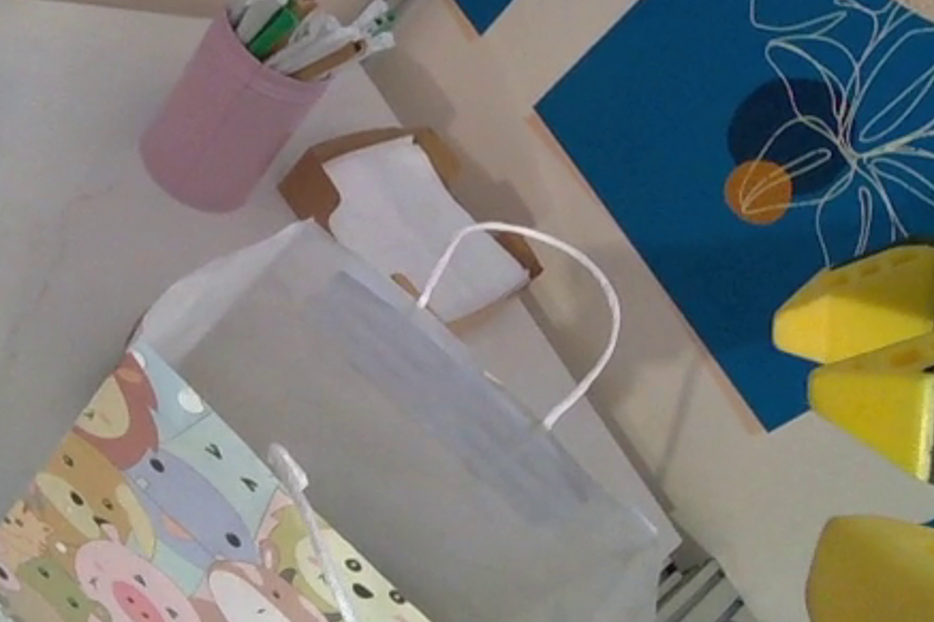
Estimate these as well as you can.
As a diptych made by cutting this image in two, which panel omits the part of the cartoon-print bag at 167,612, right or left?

Right

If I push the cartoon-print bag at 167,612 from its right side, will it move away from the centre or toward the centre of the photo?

Away from the centre

